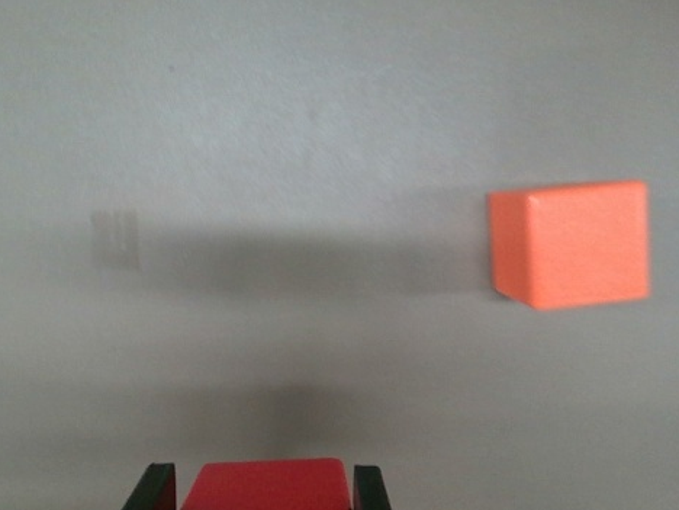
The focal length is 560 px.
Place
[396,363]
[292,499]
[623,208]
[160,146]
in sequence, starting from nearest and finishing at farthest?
1. [292,499]
2. [623,208]
3. [160,146]
4. [396,363]

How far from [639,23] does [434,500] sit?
0.258 metres

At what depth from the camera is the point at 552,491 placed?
305 millimetres

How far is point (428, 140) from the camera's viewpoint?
0.278 meters

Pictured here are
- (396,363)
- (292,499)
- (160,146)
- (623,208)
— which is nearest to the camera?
(292,499)

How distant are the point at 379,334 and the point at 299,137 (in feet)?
0.346

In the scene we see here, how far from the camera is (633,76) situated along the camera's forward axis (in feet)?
0.929

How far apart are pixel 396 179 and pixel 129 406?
17.7 cm

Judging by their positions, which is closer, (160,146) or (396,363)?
(160,146)

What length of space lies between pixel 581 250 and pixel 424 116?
9.5 centimetres

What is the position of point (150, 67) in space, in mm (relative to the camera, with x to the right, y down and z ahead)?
(-89, -88, 263)

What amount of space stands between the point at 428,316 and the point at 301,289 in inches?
2.60

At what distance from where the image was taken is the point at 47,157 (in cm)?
26.2

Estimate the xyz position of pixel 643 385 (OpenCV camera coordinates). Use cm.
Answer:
(15.9, 6.9, 30.2)

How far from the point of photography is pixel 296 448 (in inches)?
11.40

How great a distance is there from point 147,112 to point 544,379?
0.241 meters

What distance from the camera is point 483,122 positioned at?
279mm

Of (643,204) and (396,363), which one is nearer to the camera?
(643,204)

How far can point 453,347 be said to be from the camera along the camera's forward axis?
291mm

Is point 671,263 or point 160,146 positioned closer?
point 160,146

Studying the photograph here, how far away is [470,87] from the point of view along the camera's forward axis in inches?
10.91

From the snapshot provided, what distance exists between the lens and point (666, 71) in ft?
0.933

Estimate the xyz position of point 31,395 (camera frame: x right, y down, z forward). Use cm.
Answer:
(-15.8, 7.2, 27.4)
